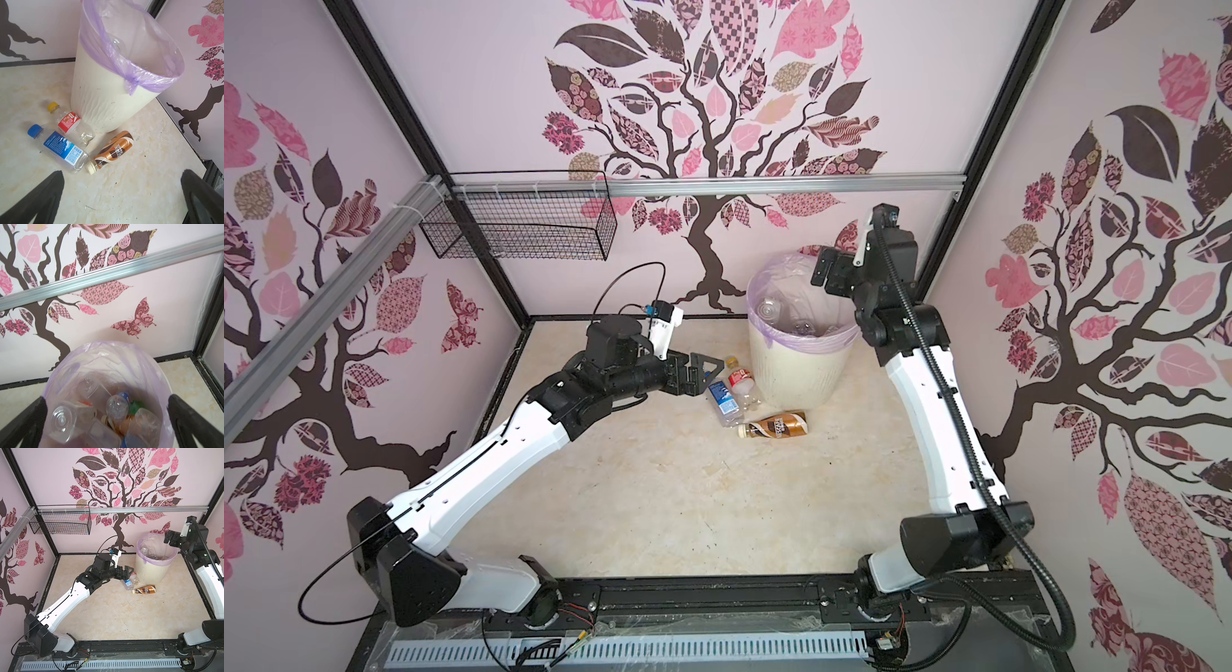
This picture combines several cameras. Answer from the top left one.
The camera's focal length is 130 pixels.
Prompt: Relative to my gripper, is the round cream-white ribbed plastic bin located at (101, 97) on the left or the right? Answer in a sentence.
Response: Relative to my fingers, the round cream-white ribbed plastic bin located at (101, 97) is on my left.

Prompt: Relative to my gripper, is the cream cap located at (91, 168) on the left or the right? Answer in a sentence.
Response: Relative to my fingers, the cream cap located at (91, 168) is on my left.

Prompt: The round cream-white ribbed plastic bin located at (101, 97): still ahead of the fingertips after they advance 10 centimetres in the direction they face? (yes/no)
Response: yes

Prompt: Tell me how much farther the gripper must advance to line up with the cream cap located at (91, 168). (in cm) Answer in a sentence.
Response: The gripper's remaining advance to be level with the cream cap located at (91, 168) is 18.1 centimetres.

